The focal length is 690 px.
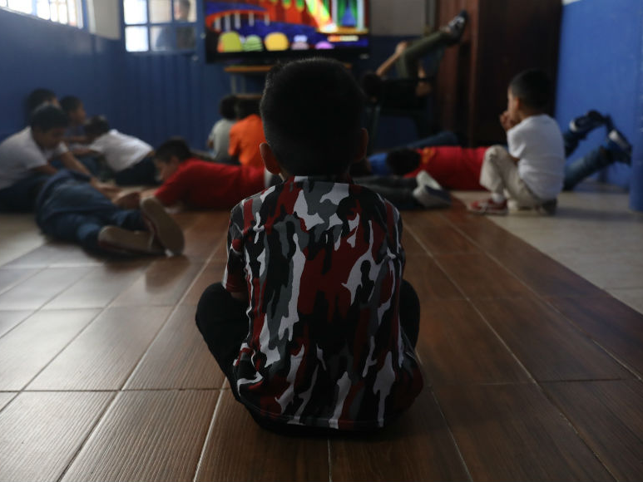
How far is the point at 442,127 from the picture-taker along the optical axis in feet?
19.2

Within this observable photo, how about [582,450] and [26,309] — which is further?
[26,309]

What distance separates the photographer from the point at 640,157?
330cm

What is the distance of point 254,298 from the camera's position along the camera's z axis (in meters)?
1.14

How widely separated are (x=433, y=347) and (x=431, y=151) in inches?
100

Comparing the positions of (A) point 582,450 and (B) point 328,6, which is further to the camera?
(B) point 328,6

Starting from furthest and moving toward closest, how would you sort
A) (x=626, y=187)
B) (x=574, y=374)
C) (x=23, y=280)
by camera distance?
(x=626, y=187) → (x=23, y=280) → (x=574, y=374)

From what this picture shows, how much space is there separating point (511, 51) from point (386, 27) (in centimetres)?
190

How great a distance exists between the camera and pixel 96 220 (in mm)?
2819

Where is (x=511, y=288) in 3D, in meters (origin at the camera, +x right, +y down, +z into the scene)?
(0.57, 0.14, 2.12)

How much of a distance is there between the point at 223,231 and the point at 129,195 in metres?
0.45

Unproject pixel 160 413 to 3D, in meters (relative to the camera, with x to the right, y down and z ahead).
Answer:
(-0.31, 0.33, 1.31)

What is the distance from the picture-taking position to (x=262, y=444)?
1.19 m

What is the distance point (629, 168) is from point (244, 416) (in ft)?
10.8

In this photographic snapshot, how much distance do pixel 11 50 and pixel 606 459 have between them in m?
4.12

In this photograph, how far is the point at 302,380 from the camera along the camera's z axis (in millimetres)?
1114

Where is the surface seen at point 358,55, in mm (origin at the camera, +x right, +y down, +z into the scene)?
(321, -1606, 6025)

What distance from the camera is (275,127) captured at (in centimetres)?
109

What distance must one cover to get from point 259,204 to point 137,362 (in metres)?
0.65

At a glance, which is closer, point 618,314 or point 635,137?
point 618,314

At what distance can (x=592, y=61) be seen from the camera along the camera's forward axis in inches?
168

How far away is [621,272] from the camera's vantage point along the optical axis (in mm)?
2280

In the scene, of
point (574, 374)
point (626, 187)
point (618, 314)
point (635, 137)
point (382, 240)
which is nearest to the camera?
point (382, 240)
